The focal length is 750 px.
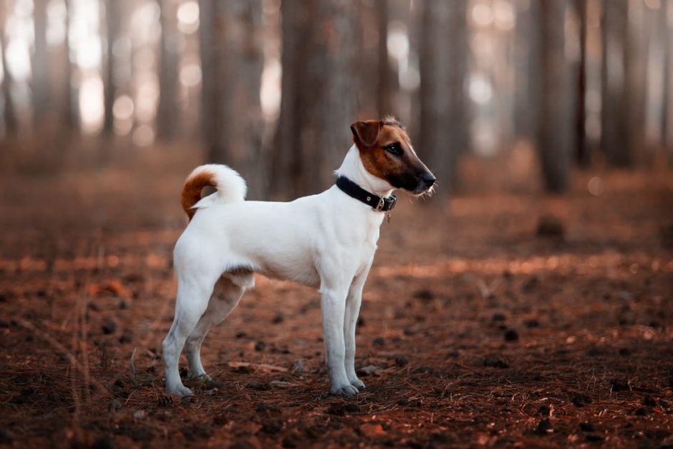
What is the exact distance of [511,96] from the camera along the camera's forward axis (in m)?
65.6

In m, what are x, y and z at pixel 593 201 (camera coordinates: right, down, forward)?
(5.52, -0.49, 16.05)

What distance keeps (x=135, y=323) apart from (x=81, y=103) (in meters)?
57.4

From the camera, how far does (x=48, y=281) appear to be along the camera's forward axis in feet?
26.5

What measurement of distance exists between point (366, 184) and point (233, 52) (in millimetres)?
7343

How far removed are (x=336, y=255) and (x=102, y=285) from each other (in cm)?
407

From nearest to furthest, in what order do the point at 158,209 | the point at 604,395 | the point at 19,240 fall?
1. the point at 604,395
2. the point at 19,240
3. the point at 158,209

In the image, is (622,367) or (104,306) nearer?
(622,367)

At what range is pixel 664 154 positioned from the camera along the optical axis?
22.7 m

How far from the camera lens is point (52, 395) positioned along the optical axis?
4434mm

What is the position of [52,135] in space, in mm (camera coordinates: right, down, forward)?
(-8221, -2587, 21753)

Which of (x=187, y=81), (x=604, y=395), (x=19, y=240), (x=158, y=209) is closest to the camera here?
(x=604, y=395)

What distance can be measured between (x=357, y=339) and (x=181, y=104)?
160ft

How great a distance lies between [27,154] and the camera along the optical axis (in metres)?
19.6

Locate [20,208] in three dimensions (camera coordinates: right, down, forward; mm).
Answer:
(-6163, -319, 14696)

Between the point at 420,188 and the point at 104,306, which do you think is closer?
the point at 420,188

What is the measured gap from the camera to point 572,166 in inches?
886

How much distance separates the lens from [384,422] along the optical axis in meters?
4.03

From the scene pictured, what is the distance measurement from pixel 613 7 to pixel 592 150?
4465 millimetres

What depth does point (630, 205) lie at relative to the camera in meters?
15.4

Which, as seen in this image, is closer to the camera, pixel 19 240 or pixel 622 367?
pixel 622 367

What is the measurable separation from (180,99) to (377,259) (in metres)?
45.6

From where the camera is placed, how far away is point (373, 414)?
13.8ft
